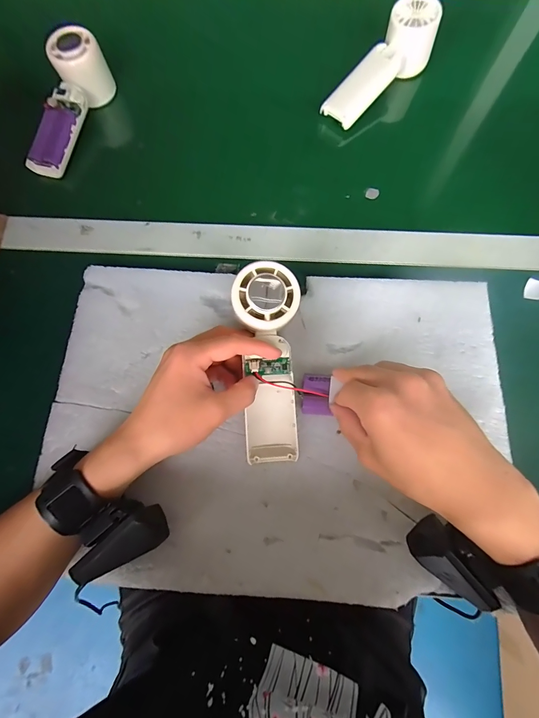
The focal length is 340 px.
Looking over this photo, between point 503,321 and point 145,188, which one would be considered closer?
point 503,321

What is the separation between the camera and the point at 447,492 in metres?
0.200

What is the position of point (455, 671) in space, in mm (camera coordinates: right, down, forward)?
(547, 918, 994)

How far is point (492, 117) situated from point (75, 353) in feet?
2.459

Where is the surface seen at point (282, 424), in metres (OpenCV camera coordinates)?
(0.011, 0.057, 0.295)

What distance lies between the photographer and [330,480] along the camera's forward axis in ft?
0.945

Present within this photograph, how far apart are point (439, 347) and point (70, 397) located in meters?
0.343

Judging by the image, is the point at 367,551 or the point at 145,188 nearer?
the point at 367,551

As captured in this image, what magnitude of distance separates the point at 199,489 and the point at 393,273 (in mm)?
276

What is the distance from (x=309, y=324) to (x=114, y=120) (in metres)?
0.401

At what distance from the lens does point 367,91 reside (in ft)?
1.284

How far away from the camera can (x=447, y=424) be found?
20.2cm

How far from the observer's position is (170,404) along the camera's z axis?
0.787ft

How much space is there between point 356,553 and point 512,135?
0.669 meters

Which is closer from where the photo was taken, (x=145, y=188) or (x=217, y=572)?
(x=217, y=572)

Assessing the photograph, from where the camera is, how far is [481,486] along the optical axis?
19.2cm

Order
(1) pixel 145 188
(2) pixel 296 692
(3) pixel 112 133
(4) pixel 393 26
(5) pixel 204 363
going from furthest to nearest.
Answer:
1. (1) pixel 145 188
2. (3) pixel 112 133
3. (4) pixel 393 26
4. (2) pixel 296 692
5. (5) pixel 204 363

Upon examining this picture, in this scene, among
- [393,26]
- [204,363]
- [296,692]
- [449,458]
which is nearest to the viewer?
[449,458]

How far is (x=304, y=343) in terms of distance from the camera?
0.326m

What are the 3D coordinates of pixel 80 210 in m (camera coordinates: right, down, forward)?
(-0.254, -0.200, 0.455)

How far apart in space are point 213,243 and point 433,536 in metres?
0.333

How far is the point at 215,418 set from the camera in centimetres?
25.0

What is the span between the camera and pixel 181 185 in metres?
0.597
